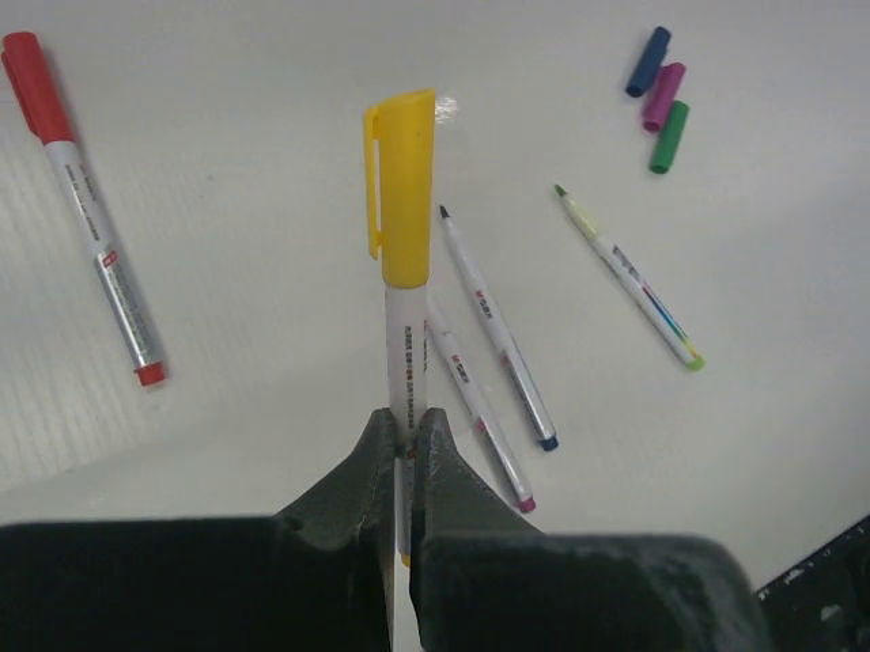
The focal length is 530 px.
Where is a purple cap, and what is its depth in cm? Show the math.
Location: (657, 109)
Edge pixels: (649, 130), (675, 63)
Apparent size = √((675 - 649)² + (130 - 63)²) = 72 px
True size ≈ 4.3 cm
Depth = focal length · true size / apparent size = 530 · 4.3 / 72 = 31.7 cm
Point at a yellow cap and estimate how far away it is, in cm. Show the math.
Location: (400, 122)
Edge pixels: (399, 95), (399, 287)
Apparent size = 287 - 95 = 192 px
True size ≈ 3.9 cm
Depth = focal length · true size / apparent size = 530 · 3.9 / 192 = 10.8 cm
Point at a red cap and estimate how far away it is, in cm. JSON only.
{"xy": [25, 64], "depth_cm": 19.7}
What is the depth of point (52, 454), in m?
0.204
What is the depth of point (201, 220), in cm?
22.5
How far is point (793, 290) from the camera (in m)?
0.340
